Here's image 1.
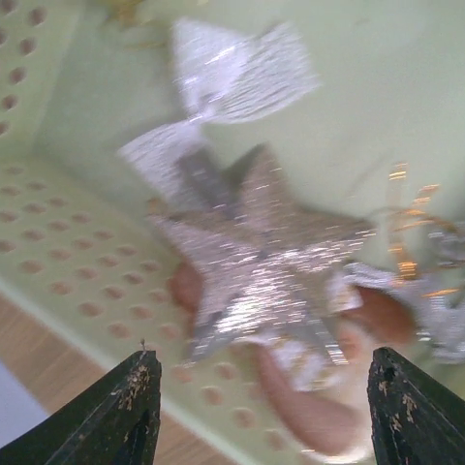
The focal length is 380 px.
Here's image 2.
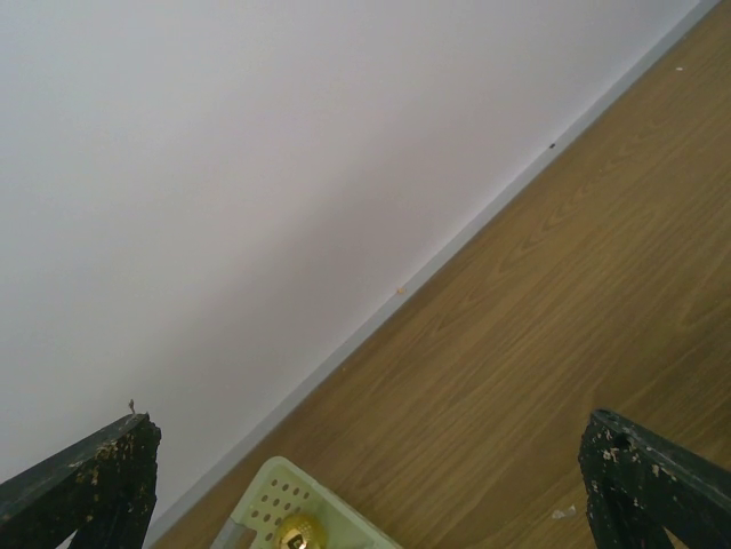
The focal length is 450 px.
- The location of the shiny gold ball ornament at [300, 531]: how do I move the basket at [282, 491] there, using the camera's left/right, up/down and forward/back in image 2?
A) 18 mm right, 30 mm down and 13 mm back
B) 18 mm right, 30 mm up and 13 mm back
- A
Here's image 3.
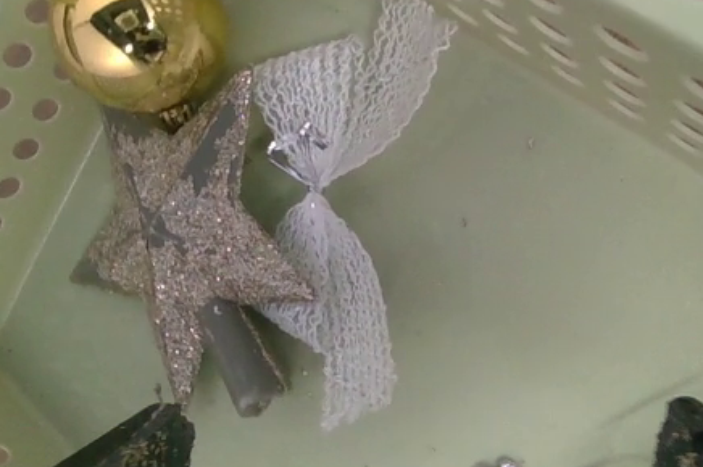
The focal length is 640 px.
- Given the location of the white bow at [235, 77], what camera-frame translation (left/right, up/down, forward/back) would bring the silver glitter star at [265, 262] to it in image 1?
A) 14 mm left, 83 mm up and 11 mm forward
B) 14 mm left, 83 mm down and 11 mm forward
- A
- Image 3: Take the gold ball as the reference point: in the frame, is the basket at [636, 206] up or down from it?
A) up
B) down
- B
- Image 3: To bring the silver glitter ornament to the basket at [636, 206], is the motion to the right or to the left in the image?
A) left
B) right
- B
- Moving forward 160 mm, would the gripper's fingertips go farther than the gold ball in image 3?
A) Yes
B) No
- A
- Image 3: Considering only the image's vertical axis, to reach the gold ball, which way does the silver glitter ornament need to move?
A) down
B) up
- B
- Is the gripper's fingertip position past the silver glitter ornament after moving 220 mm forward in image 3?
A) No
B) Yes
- B
